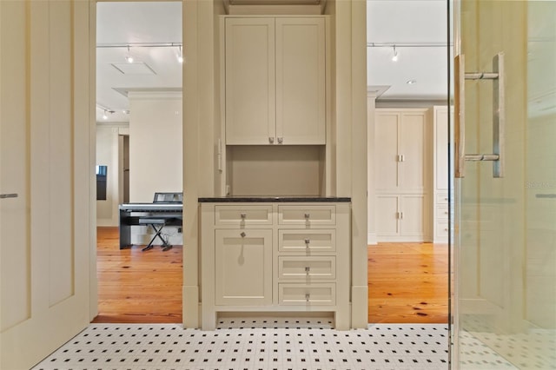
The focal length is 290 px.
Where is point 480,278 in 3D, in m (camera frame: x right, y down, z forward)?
(0.96, 0.44, 1.39)

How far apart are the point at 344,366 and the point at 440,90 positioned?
4.54m

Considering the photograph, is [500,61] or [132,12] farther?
[132,12]

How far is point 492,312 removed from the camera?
144cm

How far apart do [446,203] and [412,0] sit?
132 inches

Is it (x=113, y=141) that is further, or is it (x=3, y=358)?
(x=113, y=141)

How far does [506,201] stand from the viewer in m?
1.38

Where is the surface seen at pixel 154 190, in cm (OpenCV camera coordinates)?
(-208, 9, 493)

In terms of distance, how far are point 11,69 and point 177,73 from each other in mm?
2746

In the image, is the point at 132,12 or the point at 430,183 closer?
the point at 132,12

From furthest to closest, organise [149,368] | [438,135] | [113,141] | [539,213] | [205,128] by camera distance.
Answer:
[113,141]
[438,135]
[205,128]
[149,368]
[539,213]

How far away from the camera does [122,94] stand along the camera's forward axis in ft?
16.1

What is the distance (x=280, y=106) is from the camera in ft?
7.85

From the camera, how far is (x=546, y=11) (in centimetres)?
129

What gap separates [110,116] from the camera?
6281mm

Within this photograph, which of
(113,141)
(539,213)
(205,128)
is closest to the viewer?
(539,213)

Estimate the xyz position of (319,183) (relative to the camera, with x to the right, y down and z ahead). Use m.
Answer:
(0.38, -0.01, 2.68)

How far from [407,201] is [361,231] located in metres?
3.22

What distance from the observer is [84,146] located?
6.75 ft

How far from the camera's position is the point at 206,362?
1634 mm

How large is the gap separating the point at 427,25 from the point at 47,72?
10.5 feet

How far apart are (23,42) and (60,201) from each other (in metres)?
0.91

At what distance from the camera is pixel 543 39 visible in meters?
1.30
